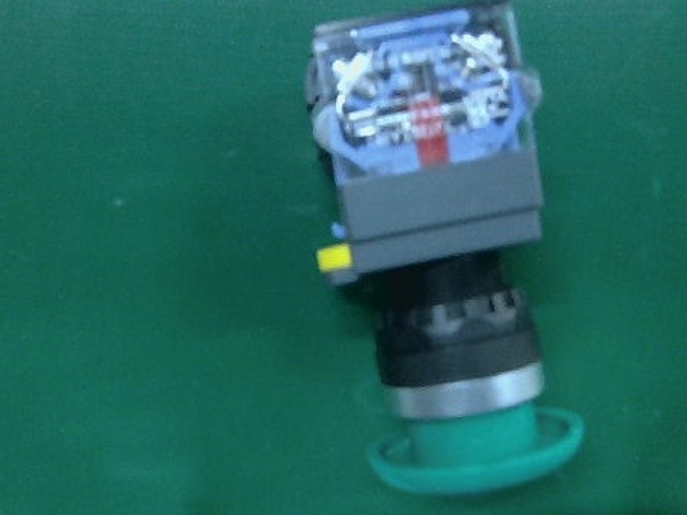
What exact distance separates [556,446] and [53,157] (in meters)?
0.109

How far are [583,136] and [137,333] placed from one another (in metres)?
0.094

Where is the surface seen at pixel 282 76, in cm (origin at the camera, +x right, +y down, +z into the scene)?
(-1.1, -3.4, 13.3)

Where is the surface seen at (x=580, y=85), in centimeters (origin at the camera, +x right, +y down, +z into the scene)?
(4.5, -3.3, 13.4)

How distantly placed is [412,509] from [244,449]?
1.43 inches

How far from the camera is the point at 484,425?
11.7 cm

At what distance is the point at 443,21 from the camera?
112 mm

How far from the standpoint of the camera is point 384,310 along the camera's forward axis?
12.4 cm

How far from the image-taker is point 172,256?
13.5 centimetres

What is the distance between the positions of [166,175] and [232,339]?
3.4 centimetres

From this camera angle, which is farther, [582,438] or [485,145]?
[582,438]

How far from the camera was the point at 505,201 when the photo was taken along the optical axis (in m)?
0.111

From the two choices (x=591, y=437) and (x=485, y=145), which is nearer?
(x=485, y=145)

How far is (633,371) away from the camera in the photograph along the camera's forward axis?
0.454 ft

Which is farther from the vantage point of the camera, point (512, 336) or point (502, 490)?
point (502, 490)

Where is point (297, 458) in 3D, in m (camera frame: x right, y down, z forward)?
(-0.009, 0.040, 0.139)

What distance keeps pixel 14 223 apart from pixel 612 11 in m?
0.119

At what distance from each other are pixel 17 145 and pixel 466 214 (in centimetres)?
8.4

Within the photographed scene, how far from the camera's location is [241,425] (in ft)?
0.453

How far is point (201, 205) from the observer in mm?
135

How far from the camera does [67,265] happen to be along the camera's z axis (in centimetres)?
13.5
